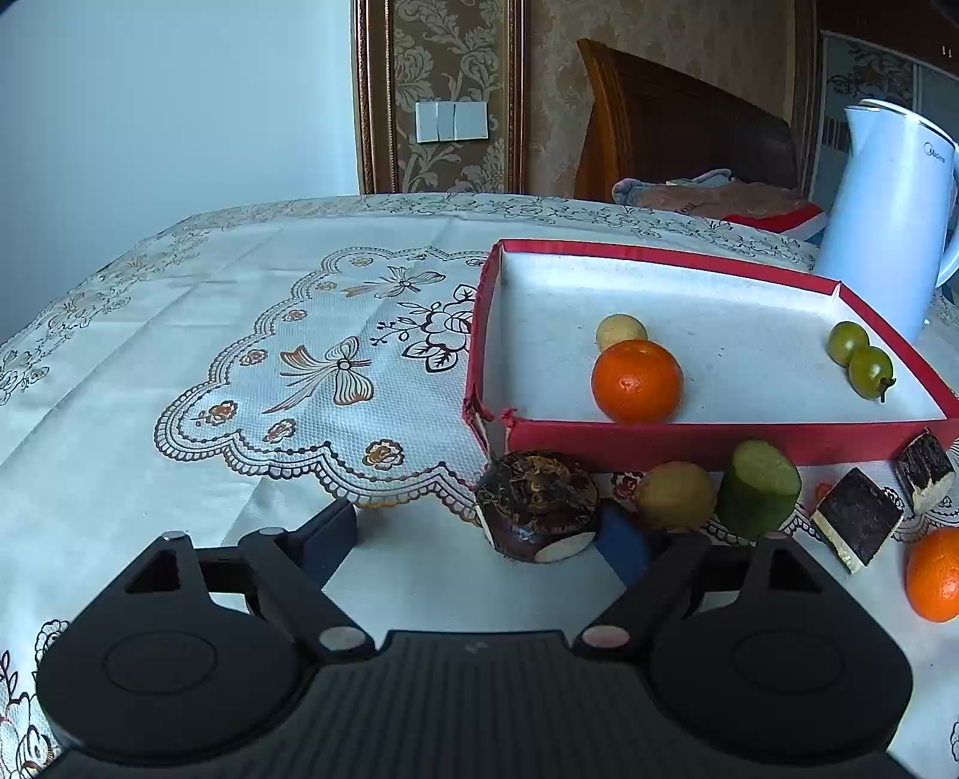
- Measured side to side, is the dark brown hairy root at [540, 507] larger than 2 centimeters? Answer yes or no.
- yes
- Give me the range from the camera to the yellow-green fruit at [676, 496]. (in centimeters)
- 14.7 centimeters
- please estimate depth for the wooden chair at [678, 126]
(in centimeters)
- 114.2 centimeters
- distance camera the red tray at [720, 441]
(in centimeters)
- 15.7 centimeters
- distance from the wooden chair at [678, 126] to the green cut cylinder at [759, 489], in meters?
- 1.459 meters
